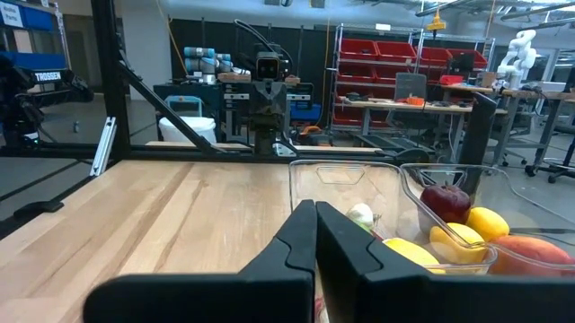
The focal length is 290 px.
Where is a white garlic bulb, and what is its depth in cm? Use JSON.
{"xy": [360, 213], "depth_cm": 43.2}
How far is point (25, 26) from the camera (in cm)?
350.7
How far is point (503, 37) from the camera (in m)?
4.19
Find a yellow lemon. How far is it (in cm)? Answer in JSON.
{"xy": [486, 221], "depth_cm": 40.1}
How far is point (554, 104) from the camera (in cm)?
341.6
